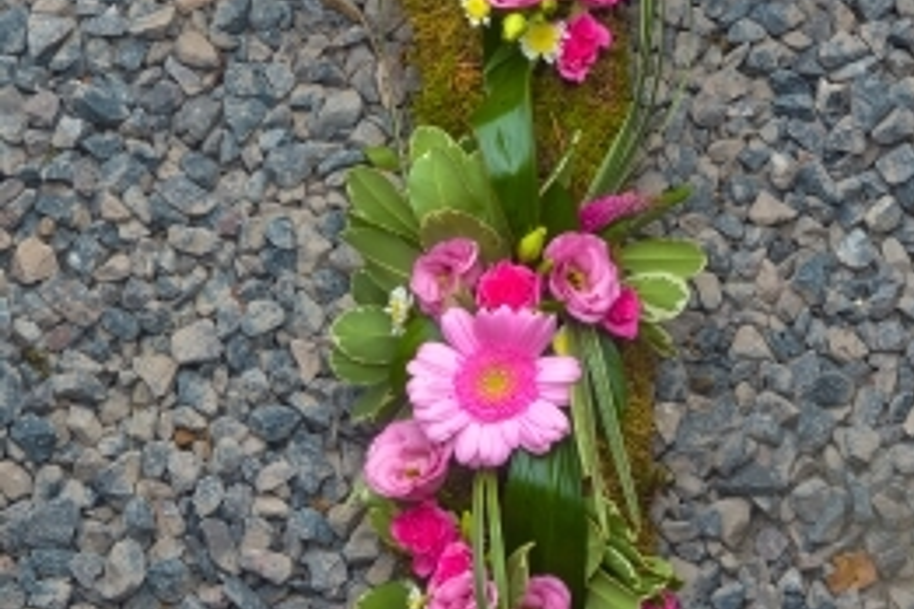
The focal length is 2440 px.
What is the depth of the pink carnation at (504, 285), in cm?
206.1
